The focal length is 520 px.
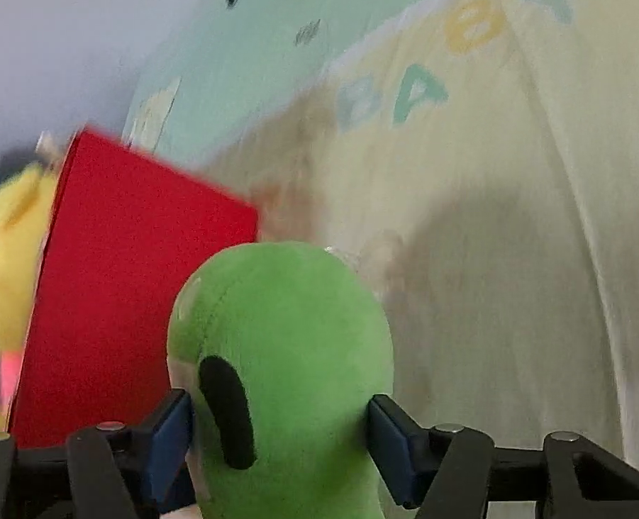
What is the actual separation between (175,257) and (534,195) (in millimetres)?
197

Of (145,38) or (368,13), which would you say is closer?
(368,13)

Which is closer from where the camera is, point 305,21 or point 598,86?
point 598,86

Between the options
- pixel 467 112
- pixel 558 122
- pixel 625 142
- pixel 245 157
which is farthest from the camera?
pixel 245 157

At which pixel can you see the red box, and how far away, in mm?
(133,311), 268 mm

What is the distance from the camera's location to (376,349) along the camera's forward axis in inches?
5.42

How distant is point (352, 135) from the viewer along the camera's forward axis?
0.307 meters

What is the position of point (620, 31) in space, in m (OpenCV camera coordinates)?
(0.133, -0.100, 0.189)

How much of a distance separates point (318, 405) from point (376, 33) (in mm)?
271

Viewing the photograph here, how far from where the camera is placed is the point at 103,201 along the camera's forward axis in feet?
0.890

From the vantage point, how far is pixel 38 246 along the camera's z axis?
0.244 metres

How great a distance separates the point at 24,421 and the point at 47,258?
82mm

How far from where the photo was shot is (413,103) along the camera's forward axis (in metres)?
0.276

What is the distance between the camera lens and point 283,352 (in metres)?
0.126

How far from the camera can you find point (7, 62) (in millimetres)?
699

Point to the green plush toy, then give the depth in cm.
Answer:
(281, 353), 12.6 cm

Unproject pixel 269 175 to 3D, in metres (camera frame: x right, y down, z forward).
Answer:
(-0.034, -0.058, 0.363)

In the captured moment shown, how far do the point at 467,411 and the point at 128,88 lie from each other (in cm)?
76.8

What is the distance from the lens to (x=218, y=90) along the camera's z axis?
48.8cm

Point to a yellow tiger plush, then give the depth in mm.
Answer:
(5, 255), 234 mm
